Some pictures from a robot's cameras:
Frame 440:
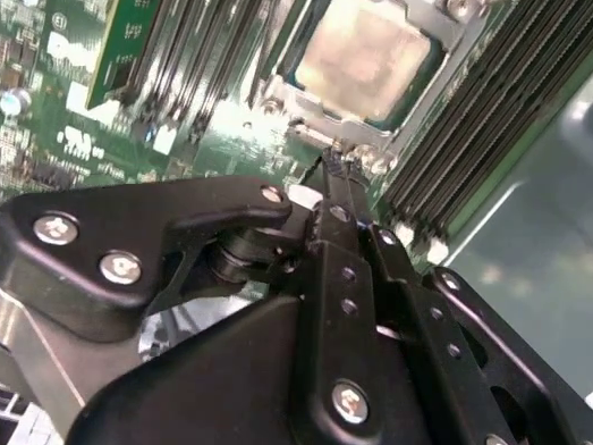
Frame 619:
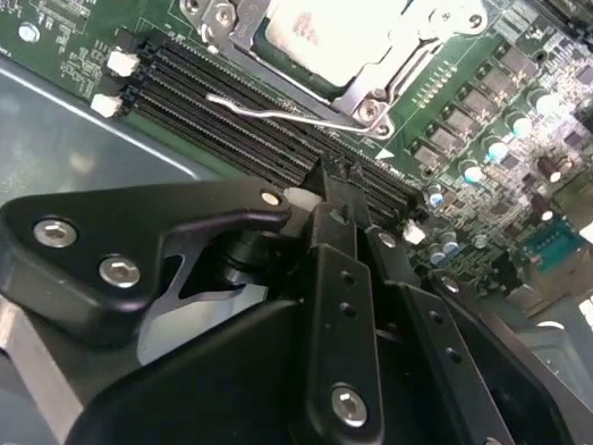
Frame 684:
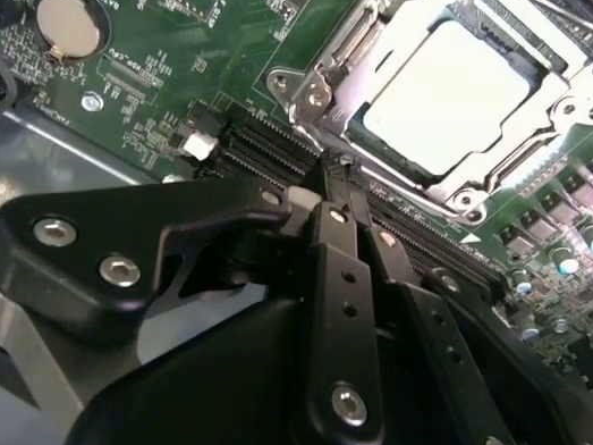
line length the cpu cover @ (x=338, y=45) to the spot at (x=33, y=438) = 253 mm
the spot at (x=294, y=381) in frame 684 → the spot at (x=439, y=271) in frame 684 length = 65 mm
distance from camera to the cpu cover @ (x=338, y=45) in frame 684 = 139 mm
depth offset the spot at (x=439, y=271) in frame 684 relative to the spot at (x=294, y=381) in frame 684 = 52 mm
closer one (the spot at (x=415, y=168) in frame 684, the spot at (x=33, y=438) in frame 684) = the spot at (x=415, y=168) in frame 684
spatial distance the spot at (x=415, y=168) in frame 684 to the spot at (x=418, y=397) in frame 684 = 104 mm
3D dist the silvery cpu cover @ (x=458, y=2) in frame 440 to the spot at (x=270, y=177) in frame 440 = 106 mm
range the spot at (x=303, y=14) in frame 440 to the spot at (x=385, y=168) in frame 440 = 75 mm
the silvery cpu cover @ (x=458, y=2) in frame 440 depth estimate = 164 mm
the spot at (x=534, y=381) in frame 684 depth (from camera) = 91 mm
